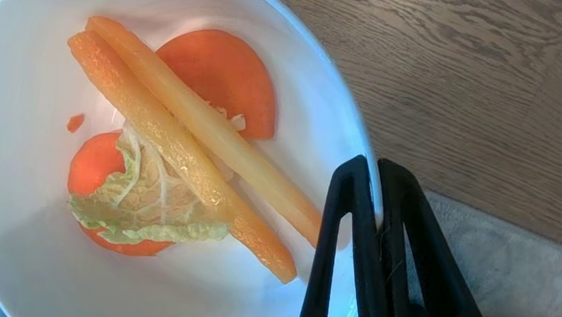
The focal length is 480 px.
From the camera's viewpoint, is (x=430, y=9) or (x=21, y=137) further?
(x=430, y=9)

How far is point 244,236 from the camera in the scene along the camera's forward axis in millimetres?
139

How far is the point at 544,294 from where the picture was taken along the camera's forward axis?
2.378 ft

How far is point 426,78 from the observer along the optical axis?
2.151 ft

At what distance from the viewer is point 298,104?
0.455ft

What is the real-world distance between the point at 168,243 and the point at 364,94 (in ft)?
1.80

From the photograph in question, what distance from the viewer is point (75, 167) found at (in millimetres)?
151

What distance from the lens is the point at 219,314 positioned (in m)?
0.16

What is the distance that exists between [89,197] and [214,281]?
0.05m

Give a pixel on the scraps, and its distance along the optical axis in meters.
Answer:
[177, 143], 0.134 meters

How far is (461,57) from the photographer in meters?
0.64

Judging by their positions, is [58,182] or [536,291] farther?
[536,291]

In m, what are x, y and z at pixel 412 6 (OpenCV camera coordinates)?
(0.175, -0.201, 0.632)

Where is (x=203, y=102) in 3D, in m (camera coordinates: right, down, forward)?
(-0.021, -0.015, 0.134)

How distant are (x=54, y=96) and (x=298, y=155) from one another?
72 millimetres

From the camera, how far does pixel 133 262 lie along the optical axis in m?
0.16

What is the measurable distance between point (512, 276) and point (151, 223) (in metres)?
0.73

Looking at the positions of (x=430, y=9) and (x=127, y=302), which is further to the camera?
(x=430, y=9)
